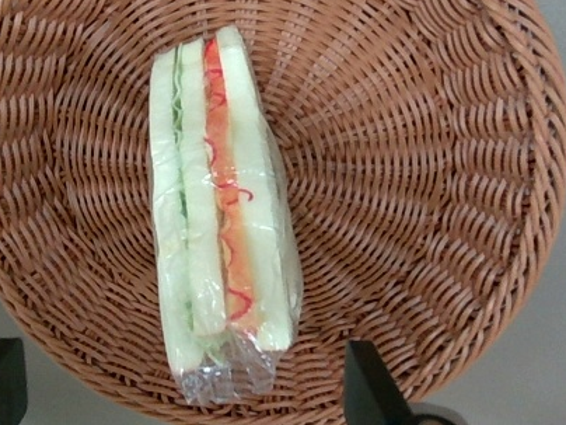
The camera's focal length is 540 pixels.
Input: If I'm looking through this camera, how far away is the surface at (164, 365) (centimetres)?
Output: 31.5 cm
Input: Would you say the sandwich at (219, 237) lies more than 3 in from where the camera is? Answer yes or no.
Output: yes
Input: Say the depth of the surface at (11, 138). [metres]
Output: 0.270 m
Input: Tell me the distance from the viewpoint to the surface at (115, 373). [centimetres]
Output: 30.3 cm
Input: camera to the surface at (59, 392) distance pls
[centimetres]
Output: 36.8 cm
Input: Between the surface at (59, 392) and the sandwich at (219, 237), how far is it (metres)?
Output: 0.233 m
